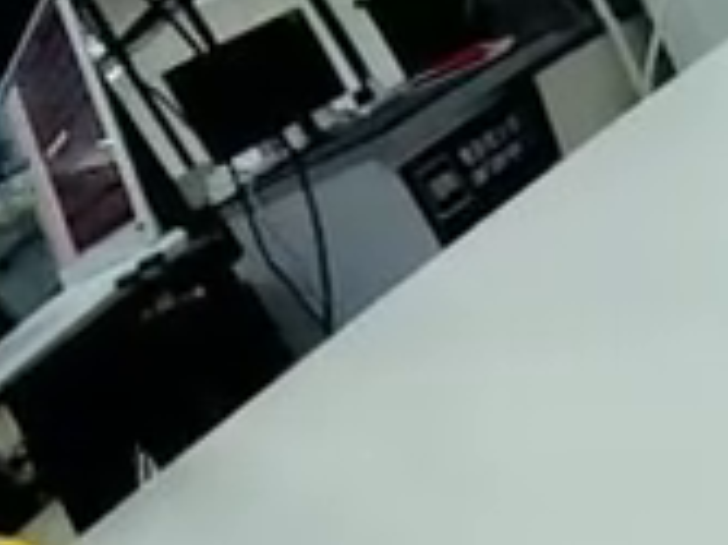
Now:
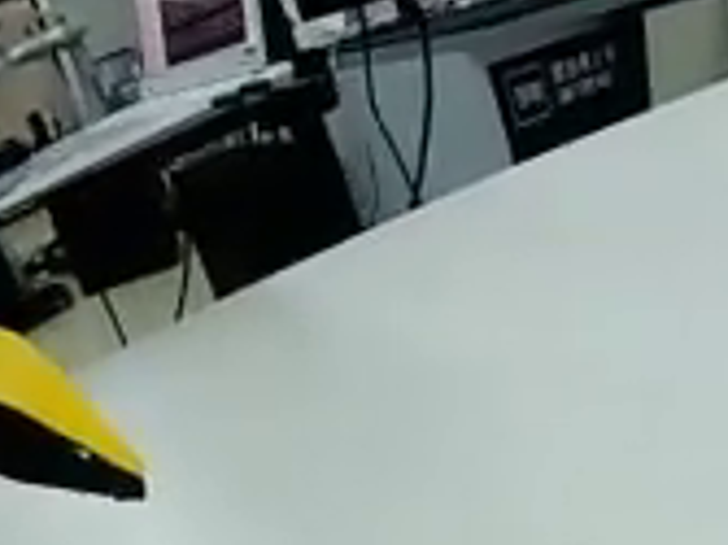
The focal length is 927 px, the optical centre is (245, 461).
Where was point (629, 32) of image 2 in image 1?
[526, 98]
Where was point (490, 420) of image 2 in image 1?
[396, 537]
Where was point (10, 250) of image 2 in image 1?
out of view
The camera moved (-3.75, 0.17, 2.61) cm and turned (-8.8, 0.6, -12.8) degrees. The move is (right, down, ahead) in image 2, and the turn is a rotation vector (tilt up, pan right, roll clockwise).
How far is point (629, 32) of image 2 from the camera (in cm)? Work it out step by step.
Match in image 1: (526, 98)
Lens distortion: too large to triangulate
Depth by eye: about 194.5 cm
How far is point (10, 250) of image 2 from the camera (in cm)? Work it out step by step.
Match in image 1: out of view, so can't triangulate
Depth by eye: about 381.1 cm
